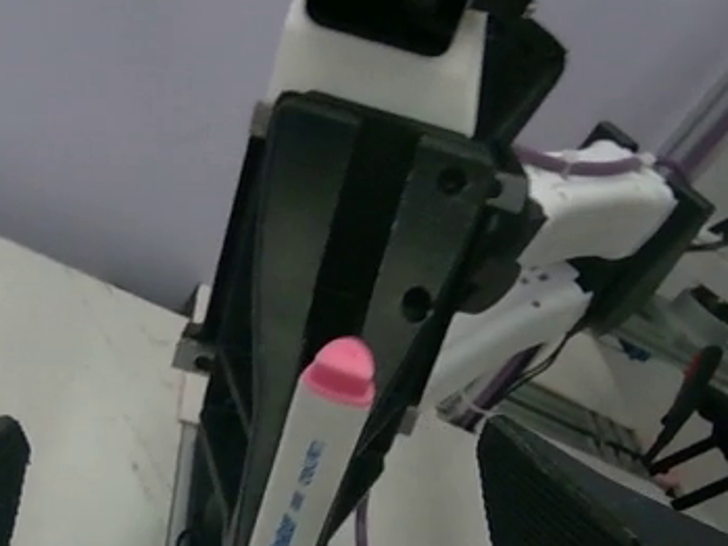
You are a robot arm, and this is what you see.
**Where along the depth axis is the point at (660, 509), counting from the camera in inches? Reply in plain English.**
Estimated at 4.0 inches.

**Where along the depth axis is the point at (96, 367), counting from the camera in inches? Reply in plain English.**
Estimated at 24.3 inches.

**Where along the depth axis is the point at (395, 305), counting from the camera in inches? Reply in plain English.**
Estimated at 8.1 inches.

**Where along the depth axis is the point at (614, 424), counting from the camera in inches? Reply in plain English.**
Estimated at 41.6 inches.

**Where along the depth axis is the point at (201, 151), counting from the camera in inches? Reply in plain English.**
Estimated at 28.0 inches.

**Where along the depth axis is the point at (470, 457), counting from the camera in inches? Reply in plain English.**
Estimated at 31.9 inches.

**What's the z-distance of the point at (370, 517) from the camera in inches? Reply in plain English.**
Approximately 25.6 inches.

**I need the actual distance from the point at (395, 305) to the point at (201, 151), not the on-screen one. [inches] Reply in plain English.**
Around 21.2 inches.

